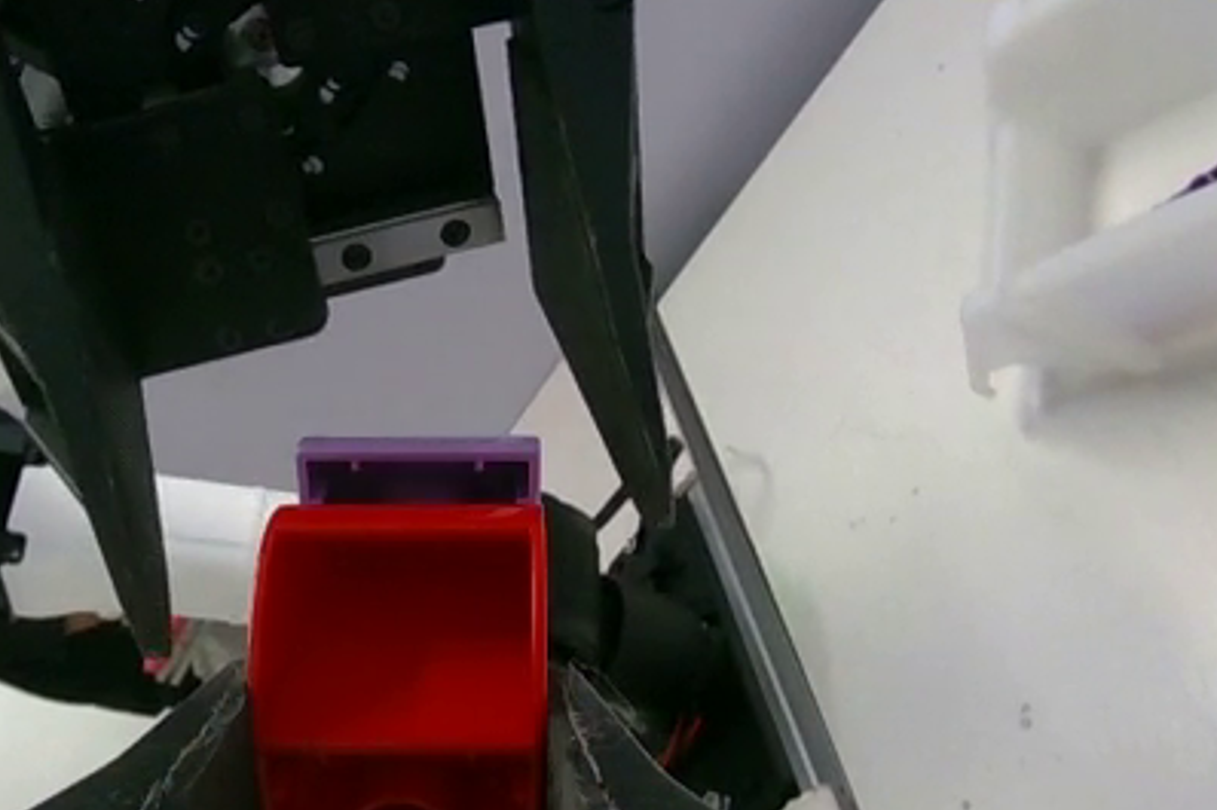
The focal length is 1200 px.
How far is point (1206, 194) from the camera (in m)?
0.336
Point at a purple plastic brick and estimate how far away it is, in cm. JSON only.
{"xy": [340, 472], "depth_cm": 15.9}
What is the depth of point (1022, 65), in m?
0.441
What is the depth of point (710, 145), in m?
0.732
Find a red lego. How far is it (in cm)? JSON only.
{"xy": [402, 615], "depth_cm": 13.5}
